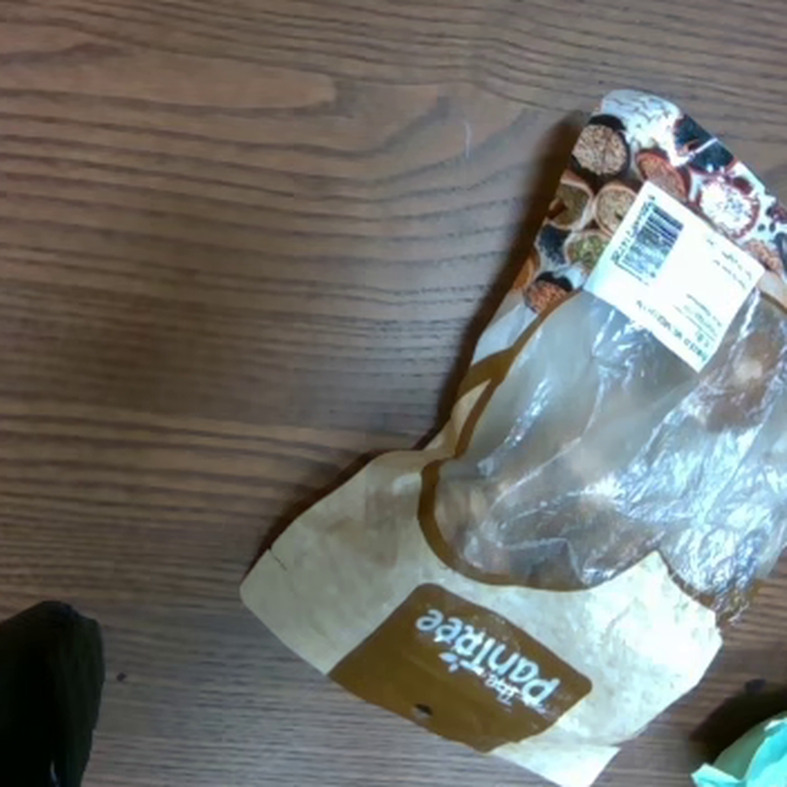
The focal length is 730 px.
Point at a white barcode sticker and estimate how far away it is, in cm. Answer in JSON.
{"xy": [673, 274], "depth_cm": 22.1}
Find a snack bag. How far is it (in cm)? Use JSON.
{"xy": [510, 579], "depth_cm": 22.3}
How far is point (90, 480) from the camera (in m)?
0.254
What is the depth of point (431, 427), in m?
0.265
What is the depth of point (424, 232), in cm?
25.9
